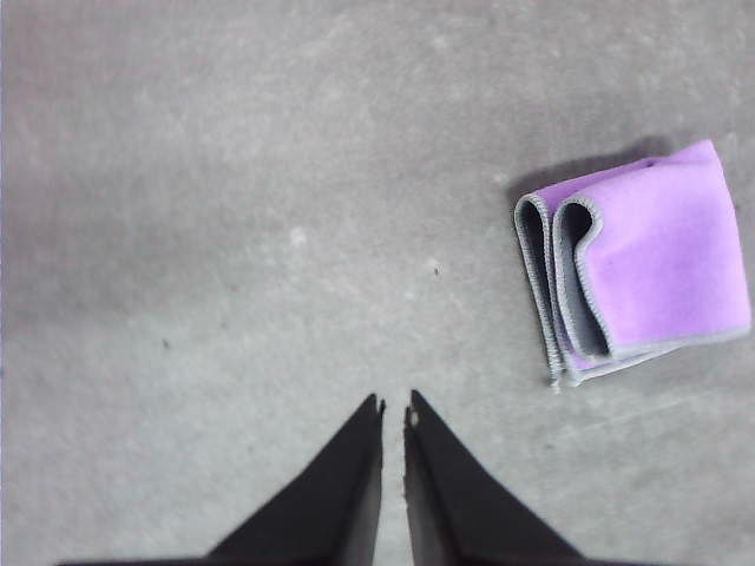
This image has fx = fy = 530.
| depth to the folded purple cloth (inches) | 12.5 |
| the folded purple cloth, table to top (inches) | 1.8 |
